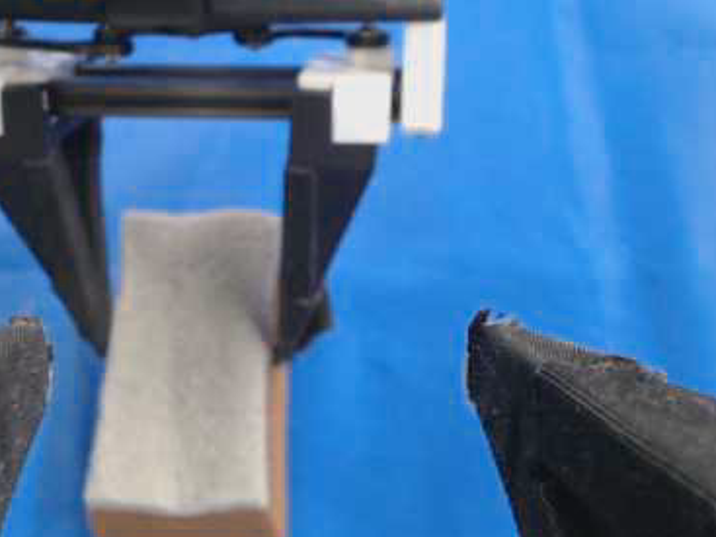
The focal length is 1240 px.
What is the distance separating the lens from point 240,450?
33.7cm

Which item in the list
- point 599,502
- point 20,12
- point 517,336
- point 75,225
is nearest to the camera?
point 599,502

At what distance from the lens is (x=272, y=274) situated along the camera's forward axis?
1.206 feet

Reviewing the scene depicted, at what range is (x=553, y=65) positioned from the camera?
0.47 m

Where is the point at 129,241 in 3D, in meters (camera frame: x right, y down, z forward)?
(-0.070, -0.009, 0.379)

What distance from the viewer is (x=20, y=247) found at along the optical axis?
427mm

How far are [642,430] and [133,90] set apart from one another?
0.22 metres

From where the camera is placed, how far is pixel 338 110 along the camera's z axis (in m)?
0.30

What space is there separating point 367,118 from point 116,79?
6.6 centimetres

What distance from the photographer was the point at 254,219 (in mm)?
378

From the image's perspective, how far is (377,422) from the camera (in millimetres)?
385

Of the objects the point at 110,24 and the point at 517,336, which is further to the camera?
the point at 110,24

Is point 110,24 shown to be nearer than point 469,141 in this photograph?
Yes

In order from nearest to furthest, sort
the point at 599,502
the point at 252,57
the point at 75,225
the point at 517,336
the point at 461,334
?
the point at 599,502 → the point at 517,336 → the point at 75,225 → the point at 461,334 → the point at 252,57

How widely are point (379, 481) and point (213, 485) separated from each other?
0.202ft

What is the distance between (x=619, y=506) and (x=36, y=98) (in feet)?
0.74

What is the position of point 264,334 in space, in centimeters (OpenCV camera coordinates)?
(-2.7, 1.9, 35.6)

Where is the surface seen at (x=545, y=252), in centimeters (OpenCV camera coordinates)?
(6.2, -0.5, 42.0)

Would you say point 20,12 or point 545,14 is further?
point 545,14

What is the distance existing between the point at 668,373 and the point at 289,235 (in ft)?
0.45

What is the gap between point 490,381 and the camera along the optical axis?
15.7 cm

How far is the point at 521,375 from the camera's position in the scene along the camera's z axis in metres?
0.14
